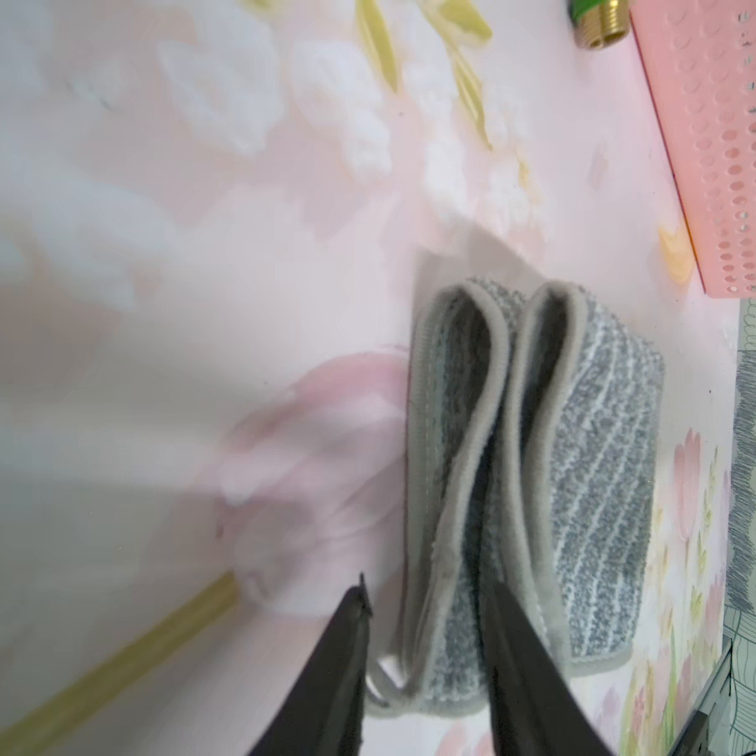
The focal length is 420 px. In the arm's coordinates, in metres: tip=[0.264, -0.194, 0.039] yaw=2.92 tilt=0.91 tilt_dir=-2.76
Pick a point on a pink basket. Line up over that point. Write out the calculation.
Pink basket: at (732, 56)
Spot straight below the gripper: (352, 567)
Gap right in the image: about 0.236 m
Gap up in the image: about 0.223 m
Image right, in the arm's axes = (cos(yaw), sin(yaw)) = (cos(2.92), sin(2.92)) = (-0.976, 0.220)
Image up, in the arm's axes = (-sin(yaw), cos(yaw)) = (-0.220, -0.976)
Move = gap right * image right + gap up * image up = 0.236 * (-0.976, 0.220) + 0.223 * (-0.220, -0.976) = (-0.279, -0.166) m
Goal = tip + move = (0.264, -0.194) + (-0.279, -0.166) = (-0.015, -0.360) m
Length of the move = sqrt((-0.279)^2 + (-0.166)^2) = 0.325 m
Lined up already (within 0.02 m)? 0.325 >= 0.02, so no
